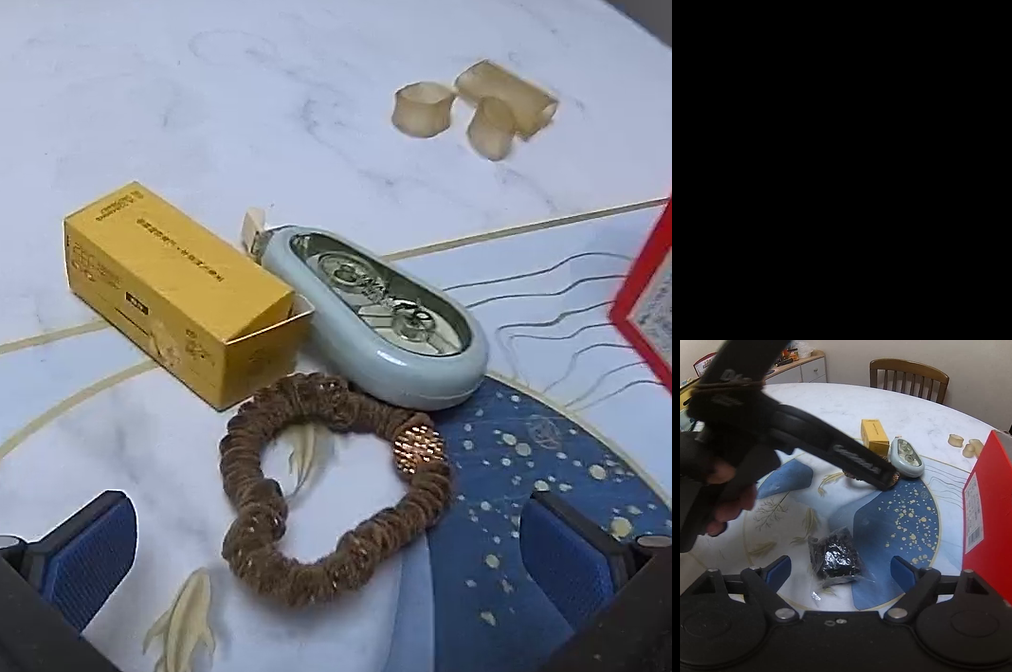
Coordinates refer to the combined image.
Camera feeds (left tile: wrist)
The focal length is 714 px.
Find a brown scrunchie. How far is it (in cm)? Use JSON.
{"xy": [331, 487], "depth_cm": 20.0}
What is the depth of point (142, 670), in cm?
15.7
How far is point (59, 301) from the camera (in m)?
0.229
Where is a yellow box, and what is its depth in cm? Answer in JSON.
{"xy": [172, 289], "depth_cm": 19.7}
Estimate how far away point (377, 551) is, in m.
0.168
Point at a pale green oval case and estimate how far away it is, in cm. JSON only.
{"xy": [380, 312], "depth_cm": 21.8}
